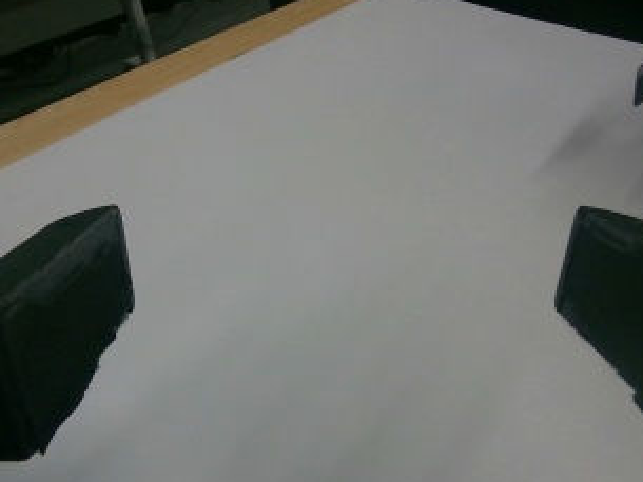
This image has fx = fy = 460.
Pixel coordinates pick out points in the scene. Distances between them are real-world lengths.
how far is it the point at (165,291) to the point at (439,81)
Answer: roughly 32.5 centimetres
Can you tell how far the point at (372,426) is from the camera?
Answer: roughly 20.6 centimetres
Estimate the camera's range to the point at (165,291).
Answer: roughly 26.0 centimetres
